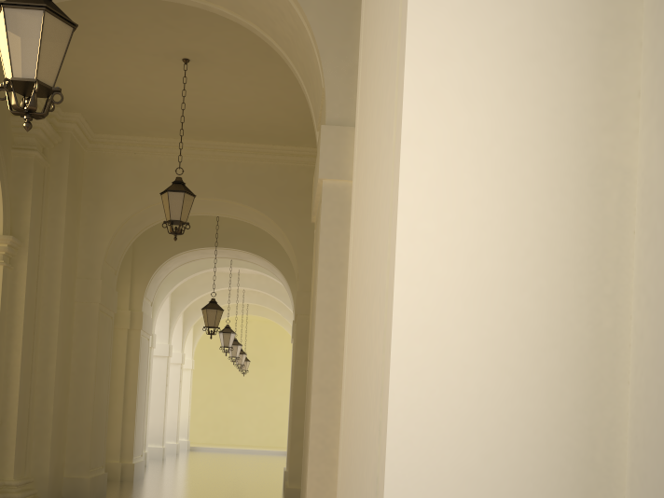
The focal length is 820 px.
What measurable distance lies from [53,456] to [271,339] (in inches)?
1104

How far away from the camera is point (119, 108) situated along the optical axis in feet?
45.5

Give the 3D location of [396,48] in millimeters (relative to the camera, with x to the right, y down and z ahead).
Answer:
(160, -489, 2154)

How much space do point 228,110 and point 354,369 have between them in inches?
451

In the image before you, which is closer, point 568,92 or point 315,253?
point 568,92

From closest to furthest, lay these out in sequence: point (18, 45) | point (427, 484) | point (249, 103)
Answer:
point (427, 484), point (18, 45), point (249, 103)

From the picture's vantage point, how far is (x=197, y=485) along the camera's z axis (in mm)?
18267

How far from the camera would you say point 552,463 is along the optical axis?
1809mm

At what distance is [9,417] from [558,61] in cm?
1227

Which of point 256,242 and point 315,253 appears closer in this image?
point 315,253

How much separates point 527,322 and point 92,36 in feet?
34.7

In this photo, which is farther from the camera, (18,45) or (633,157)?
(18,45)

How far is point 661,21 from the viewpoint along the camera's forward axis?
6.32 ft

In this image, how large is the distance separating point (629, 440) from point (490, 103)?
2.73 ft

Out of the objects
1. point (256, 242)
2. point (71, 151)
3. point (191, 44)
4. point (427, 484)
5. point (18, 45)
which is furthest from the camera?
point (256, 242)

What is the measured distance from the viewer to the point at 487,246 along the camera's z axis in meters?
1.90

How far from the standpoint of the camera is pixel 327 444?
6168 mm

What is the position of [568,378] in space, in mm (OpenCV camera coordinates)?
(539, 293, 1851)

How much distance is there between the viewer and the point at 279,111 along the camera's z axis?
1367 cm

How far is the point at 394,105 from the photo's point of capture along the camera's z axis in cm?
213

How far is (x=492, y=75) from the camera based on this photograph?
1981 mm

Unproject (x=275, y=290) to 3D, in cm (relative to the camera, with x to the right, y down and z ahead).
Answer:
(-197, 145, 2863)

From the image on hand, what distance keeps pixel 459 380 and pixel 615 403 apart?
364 mm
